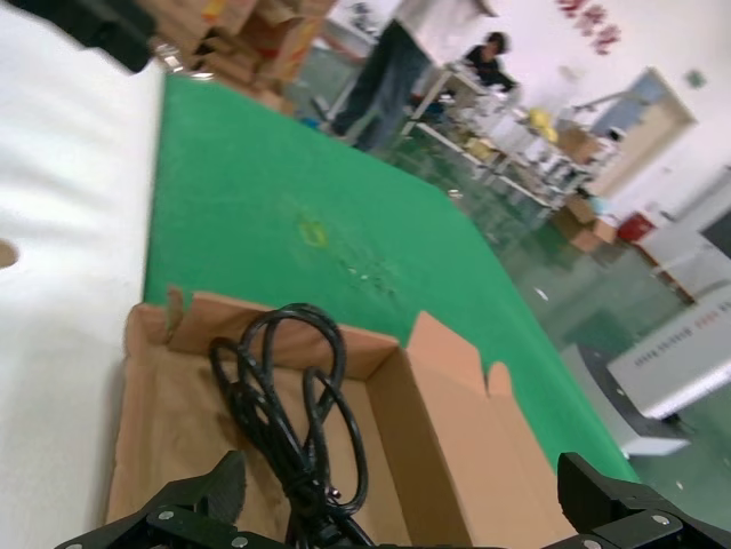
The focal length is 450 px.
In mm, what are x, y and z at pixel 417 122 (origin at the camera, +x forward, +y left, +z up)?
(4369, -483, 1506)

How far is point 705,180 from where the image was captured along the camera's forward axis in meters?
5.897

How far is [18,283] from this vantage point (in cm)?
28.2

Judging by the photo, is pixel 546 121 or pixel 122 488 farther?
pixel 546 121

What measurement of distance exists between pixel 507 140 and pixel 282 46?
358.9 centimetres

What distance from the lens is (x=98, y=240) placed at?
34.1 centimetres

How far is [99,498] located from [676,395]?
2.336 meters

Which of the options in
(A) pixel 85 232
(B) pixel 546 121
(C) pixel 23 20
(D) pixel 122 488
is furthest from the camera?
(B) pixel 546 121

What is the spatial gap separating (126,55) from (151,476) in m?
0.272

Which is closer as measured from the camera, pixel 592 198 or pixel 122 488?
pixel 122 488

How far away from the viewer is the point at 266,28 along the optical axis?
1567 millimetres

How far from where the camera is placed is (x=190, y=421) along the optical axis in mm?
275

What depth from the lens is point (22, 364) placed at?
25.1 centimetres

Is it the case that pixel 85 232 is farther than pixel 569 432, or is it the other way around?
pixel 569 432

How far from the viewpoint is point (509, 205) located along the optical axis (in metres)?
4.653

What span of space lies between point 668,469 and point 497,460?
9.198 ft

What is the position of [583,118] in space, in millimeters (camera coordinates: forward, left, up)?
(5348, -2590, 1911)

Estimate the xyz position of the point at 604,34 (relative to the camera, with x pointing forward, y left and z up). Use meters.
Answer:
(4.776, -2.556, 2.613)

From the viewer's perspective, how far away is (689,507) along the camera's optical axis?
2332 mm

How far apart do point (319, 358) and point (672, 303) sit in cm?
633.6

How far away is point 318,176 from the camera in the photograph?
631mm

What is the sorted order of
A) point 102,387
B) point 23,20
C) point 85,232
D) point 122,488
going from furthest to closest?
point 23,20
point 85,232
point 102,387
point 122,488

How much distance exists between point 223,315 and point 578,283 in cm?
427.9
